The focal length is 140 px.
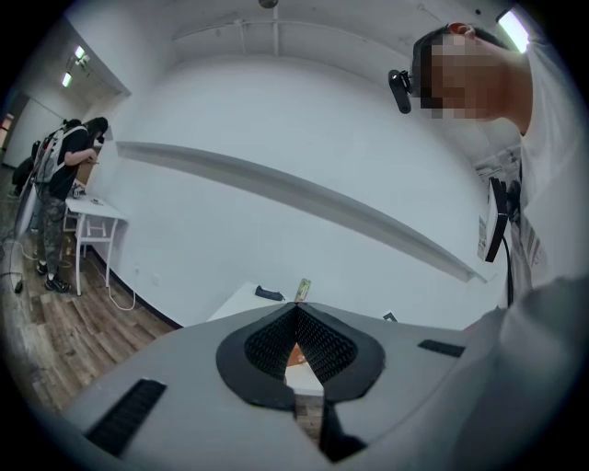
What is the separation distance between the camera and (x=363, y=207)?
91.2 centimetres

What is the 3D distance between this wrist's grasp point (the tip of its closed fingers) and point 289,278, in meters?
0.91

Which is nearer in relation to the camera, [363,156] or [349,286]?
[363,156]

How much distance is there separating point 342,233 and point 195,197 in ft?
3.92

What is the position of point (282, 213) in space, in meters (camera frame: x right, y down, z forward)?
(-0.087, -0.152, 0.994)

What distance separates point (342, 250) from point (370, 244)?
246mm

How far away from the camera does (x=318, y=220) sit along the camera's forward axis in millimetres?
1007

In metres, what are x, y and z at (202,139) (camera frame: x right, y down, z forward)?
(-0.705, -0.726, 0.813)

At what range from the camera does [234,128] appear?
32.70 inches

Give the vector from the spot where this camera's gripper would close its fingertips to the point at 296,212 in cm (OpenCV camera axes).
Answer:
(0.5, -21.3, 89.0)

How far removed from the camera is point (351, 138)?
877mm

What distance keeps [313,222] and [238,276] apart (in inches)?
26.76

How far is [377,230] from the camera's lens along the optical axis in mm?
1034

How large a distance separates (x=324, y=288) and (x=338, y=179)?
783mm

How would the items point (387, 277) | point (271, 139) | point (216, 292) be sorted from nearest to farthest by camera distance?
point (271, 139)
point (216, 292)
point (387, 277)

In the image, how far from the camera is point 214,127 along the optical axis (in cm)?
82.2

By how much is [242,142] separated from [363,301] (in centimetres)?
153.7

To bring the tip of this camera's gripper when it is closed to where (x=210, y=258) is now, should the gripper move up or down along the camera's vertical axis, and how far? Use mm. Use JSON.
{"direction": "down", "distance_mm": 122}

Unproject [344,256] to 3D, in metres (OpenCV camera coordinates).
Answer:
(0.375, 0.162, 1.011)

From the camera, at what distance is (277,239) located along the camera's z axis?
3.229 feet

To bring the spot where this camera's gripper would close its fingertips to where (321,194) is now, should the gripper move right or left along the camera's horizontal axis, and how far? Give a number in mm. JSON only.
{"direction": "right", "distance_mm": 185}

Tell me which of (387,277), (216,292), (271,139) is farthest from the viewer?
(387,277)

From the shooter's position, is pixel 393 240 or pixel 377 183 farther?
pixel 393 240

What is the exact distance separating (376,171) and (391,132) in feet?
1.65

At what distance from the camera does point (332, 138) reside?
86.7 cm

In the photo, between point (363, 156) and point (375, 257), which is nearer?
point (363, 156)

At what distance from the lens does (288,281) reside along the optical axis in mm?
981
